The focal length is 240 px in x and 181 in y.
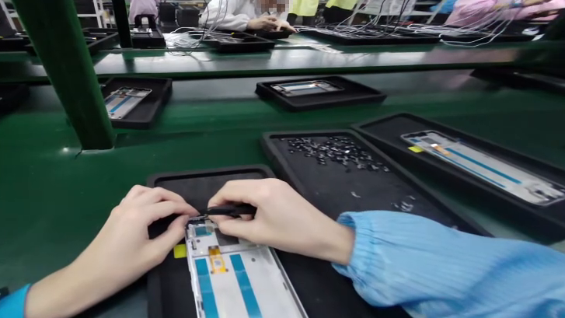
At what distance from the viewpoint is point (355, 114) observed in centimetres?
54.9

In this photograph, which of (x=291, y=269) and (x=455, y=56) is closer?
(x=291, y=269)

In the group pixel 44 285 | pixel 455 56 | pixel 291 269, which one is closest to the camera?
pixel 44 285

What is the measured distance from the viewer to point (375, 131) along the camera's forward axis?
1.609 feet

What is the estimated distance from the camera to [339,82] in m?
0.69

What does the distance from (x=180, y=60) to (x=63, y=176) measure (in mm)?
734

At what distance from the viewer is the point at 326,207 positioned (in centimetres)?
32.1

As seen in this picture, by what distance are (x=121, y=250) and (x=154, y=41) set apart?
96.2cm

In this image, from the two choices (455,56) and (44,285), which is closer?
(44,285)

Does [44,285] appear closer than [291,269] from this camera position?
Yes

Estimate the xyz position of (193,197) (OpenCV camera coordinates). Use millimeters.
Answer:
(-97, 60, 277)

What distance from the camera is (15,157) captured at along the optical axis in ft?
0.81

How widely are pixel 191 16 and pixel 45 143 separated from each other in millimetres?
3281

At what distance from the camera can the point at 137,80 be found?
0.49 meters

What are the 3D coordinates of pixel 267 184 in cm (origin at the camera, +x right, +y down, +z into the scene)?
(-1.5, 2.9, 23.4)

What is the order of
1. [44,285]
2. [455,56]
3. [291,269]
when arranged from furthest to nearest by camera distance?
[455,56]
[291,269]
[44,285]

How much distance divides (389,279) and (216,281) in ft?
0.40

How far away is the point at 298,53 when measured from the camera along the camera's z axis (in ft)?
12.07

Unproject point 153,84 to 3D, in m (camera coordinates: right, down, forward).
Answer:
(-0.294, -0.229, 0.498)

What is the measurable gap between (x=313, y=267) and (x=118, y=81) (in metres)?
0.58

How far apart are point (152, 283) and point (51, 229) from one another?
13.4 cm

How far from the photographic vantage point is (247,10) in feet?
3.73

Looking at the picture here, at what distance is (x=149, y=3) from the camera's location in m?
2.81
